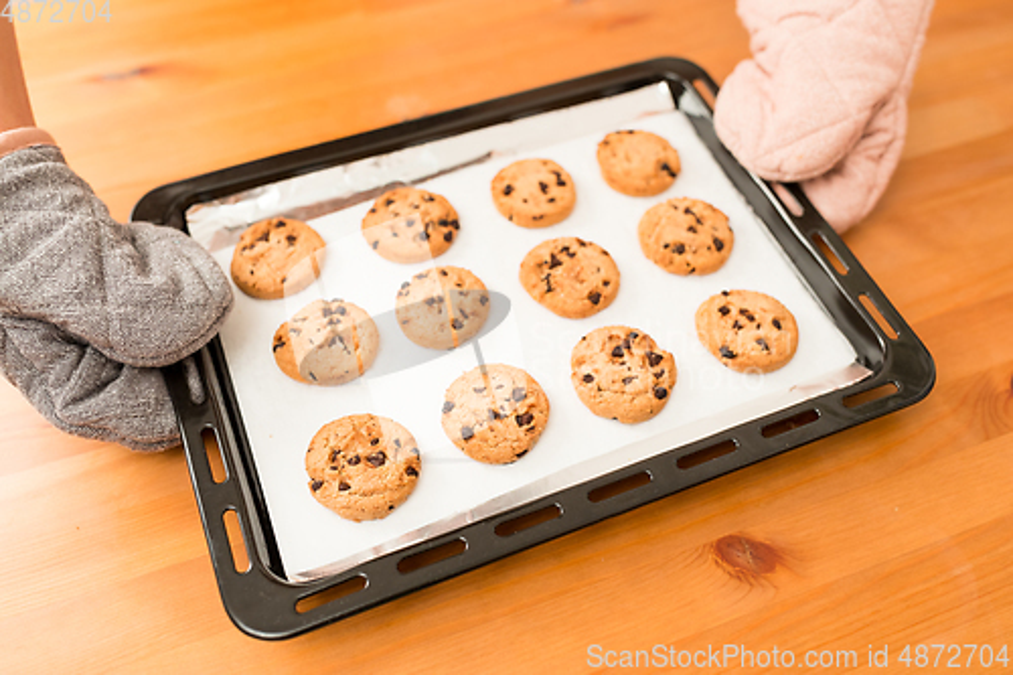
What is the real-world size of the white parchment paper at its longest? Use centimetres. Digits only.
37.5
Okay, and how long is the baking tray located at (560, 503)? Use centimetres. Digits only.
42.7
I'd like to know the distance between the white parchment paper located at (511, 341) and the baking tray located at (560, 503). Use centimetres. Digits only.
12.6
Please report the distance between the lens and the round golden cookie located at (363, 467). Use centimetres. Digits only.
50.7
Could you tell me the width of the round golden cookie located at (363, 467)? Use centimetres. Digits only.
6.8
